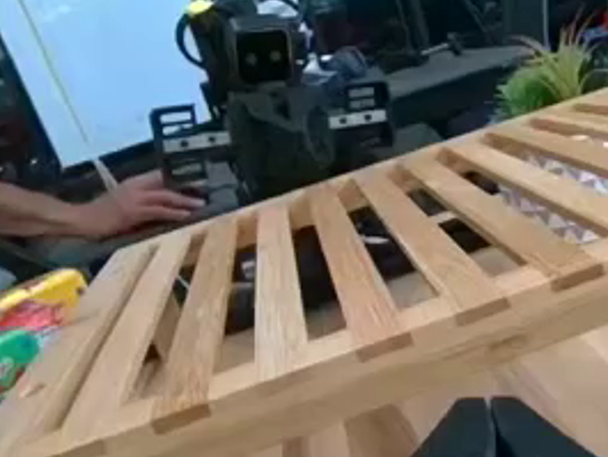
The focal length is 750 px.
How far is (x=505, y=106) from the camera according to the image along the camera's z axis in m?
0.687

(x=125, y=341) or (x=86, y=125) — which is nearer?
(x=125, y=341)

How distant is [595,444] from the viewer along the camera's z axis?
38.2 cm

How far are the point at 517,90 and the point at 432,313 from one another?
20.35 inches

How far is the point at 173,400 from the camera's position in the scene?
20.0 centimetres

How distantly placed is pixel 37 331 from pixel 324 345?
0.429 meters

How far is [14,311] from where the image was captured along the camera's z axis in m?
0.641

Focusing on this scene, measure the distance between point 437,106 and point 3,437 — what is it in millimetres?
1009

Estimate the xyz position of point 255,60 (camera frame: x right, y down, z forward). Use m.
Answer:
(-0.034, -0.129, 0.605)

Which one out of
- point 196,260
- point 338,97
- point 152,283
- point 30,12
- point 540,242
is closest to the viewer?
point 540,242

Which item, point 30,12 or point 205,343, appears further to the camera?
point 30,12

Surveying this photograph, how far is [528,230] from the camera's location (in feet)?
0.759

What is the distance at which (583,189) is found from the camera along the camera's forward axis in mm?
257

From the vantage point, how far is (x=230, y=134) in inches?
22.64

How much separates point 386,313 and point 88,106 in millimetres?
3777

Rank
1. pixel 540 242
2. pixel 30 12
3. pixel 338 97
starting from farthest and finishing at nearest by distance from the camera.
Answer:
1. pixel 30 12
2. pixel 338 97
3. pixel 540 242

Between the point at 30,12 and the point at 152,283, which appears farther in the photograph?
the point at 30,12

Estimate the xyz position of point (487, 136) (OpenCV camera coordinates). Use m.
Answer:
(0.101, -0.050, 0.401)

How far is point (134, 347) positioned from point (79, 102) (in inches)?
146.67

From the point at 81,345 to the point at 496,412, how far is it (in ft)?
0.691

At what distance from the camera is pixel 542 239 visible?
0.220 meters

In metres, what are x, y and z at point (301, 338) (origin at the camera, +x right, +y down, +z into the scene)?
(0.000, 0.031, 0.208)

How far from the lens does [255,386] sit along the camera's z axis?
0.191 m
